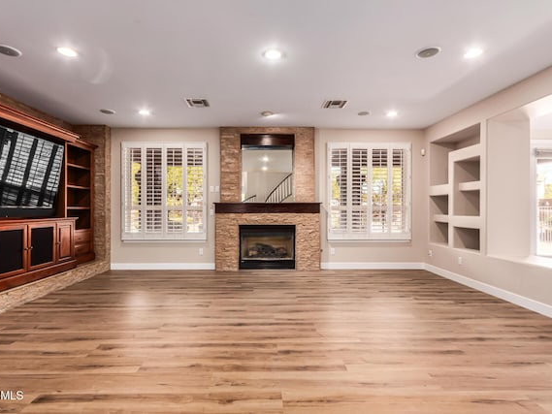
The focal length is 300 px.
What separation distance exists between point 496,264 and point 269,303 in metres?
3.12

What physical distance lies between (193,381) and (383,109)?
4442mm

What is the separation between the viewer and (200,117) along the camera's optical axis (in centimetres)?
517

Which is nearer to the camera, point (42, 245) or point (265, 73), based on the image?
point (265, 73)

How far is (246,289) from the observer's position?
173 inches

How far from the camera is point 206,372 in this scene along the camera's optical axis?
211 centimetres

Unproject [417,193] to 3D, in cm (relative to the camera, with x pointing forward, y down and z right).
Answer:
(603, -26, 277)

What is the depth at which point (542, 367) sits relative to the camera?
2.28 metres

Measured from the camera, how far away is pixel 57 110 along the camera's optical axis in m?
4.67

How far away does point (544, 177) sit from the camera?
238 inches

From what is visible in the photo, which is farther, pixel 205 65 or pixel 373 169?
pixel 373 169

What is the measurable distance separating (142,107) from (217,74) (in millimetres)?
1783

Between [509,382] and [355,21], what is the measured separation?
288cm

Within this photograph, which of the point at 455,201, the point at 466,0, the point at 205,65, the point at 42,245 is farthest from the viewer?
the point at 455,201

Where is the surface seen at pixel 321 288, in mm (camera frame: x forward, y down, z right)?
(4477, 1200, 666)

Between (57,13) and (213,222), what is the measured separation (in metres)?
4.01

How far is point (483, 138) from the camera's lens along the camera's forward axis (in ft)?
14.4

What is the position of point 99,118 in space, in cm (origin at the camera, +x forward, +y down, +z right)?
(518, -154, -309)

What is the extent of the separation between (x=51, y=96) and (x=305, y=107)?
11.8 feet

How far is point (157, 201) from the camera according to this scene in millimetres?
5746

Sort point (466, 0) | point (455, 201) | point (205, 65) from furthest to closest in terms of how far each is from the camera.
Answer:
1. point (455, 201)
2. point (205, 65)
3. point (466, 0)

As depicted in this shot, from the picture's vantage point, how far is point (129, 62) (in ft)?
10.3
